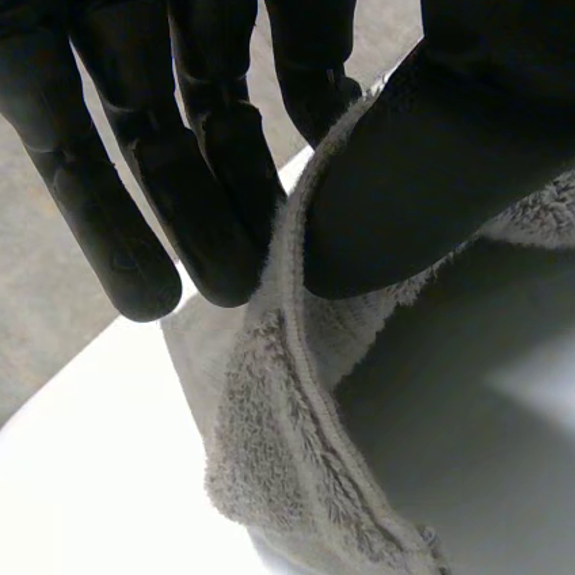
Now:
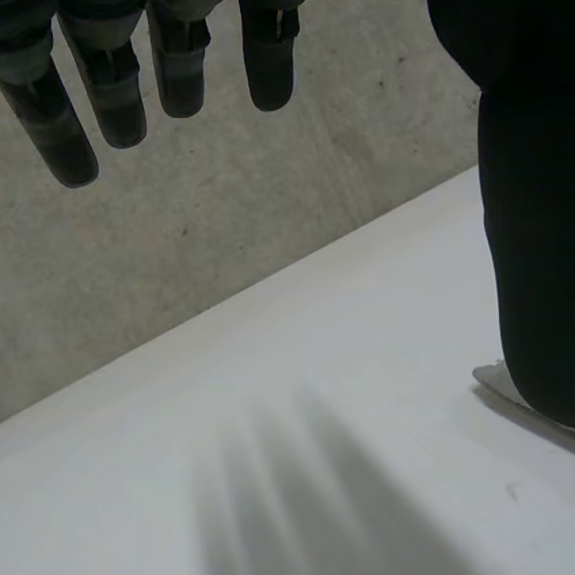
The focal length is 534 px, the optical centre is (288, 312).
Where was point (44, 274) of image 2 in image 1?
[14, 255]
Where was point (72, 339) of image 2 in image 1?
[62, 313]
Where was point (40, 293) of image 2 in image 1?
[16, 275]
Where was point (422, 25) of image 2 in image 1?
out of view
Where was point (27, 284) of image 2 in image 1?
[1, 268]
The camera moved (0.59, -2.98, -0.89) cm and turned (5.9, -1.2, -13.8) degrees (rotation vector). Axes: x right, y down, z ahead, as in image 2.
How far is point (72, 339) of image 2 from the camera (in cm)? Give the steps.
Same point in image 1: (62, 313)
Lens distortion: small
With the camera's turn undone = (62, 313) rotated by (-5.9, 1.2, 13.8) degrees = (75, 315)
Parallax in y = 315 - 339 = -24 px
Pixels from centre = 315 - 312 = 3 px
Depth = (focal length · move down - pixels from centre · move ahead) / parallax = (534 · (-2.98) - 3 · (-0.89)) / (-24) = (-1591.32 - (-2.67)) / (-24) = -1588.65 / (-24) = 66.2 cm
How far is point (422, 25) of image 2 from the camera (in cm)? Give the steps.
Same point in image 1: out of view, so can't triangulate
Estimated depth ≈ 66.8 cm
